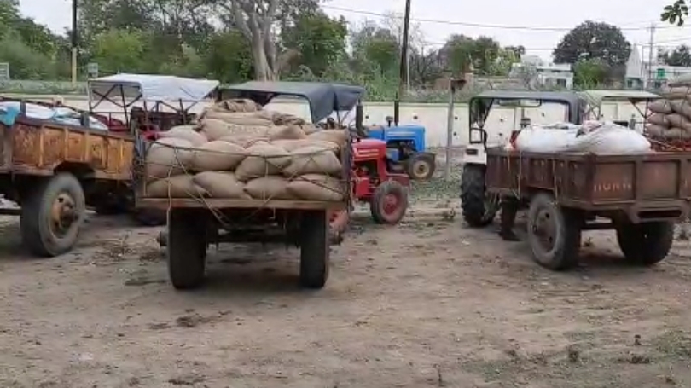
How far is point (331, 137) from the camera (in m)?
8.156
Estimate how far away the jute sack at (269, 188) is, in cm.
732.0
